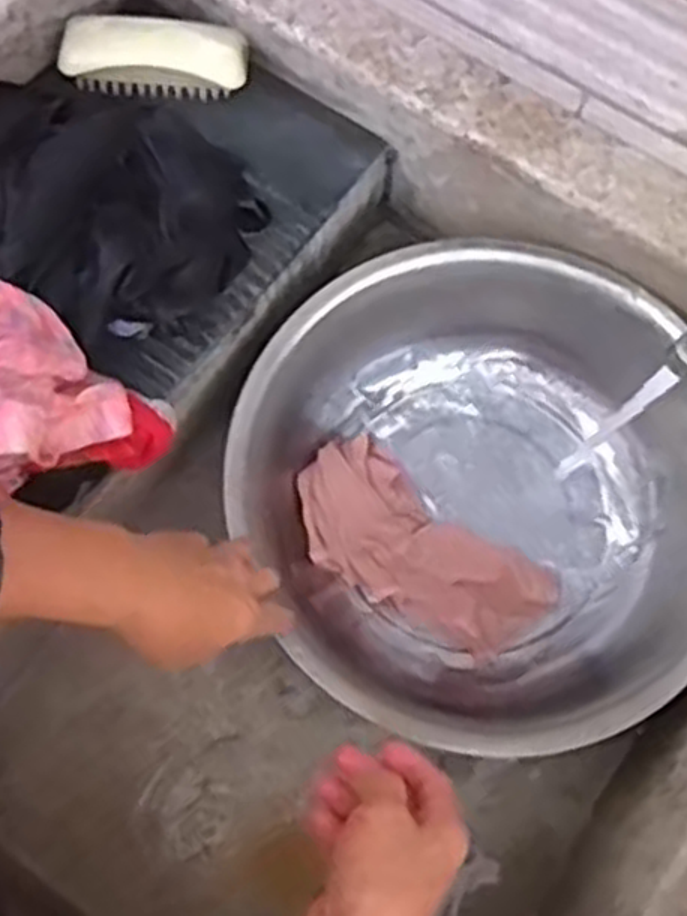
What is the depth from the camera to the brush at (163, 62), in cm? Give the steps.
Edges: (58, 50), (247, 63)
Real size parallel to the image plane ≈ 13.7 cm
Apparent size = √((247 − 58)² + (63 − 50)²) = 189 px
Focal length ≈ 1020 px
Distance from the camera = focal length × real size ÷ apparent size = 1020 × 13.7 ÷ 189 = 73.9 cm
